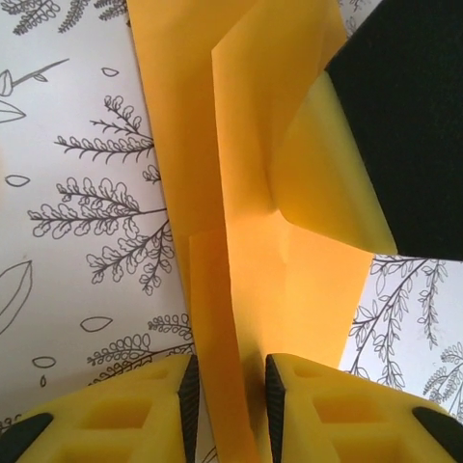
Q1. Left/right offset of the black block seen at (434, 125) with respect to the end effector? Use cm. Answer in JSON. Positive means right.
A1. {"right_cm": 3.2}

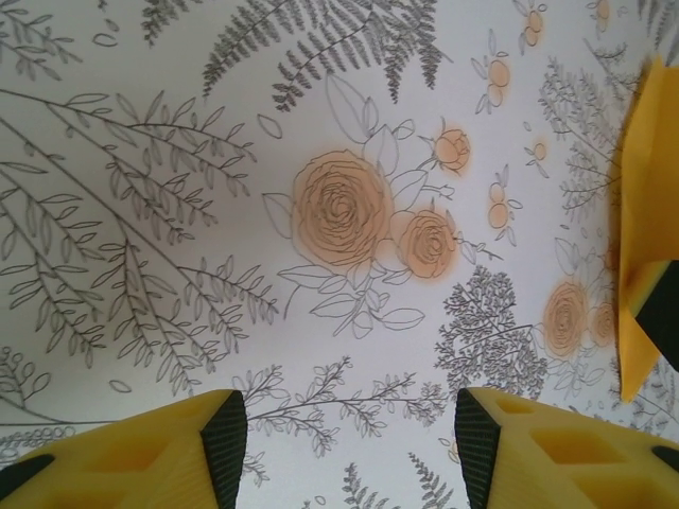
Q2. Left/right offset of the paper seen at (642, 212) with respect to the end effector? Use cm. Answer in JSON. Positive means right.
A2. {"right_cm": 17.7}

